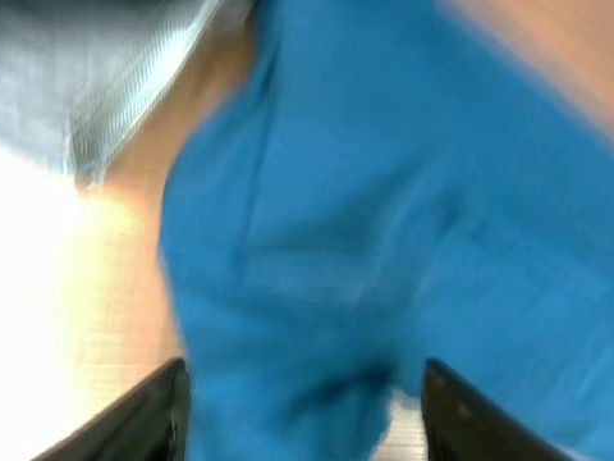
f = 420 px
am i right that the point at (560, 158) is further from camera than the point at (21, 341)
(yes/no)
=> Yes
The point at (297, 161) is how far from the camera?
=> Roughly 323 millimeters.
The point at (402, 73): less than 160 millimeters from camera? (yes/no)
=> No
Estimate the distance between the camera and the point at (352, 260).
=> About 344 millimeters from the camera.
